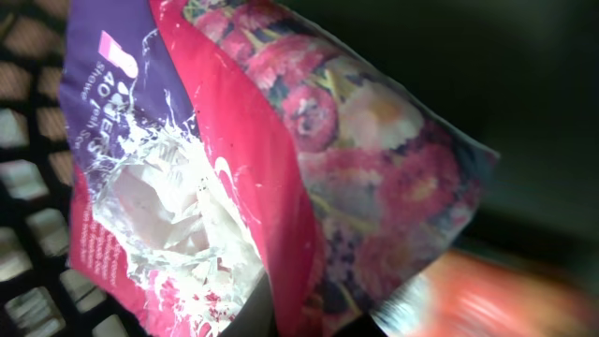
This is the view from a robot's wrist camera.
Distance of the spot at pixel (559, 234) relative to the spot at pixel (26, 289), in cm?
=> 24.8 centimetres
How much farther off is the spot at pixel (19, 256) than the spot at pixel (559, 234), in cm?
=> 2.9 centimetres
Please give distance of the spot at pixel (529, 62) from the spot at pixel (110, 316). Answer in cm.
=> 24.6 centimetres
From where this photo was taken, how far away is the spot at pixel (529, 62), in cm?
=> 11.6 centimetres
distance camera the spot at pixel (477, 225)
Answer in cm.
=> 13.3 centimetres
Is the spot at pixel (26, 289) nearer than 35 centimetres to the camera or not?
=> yep
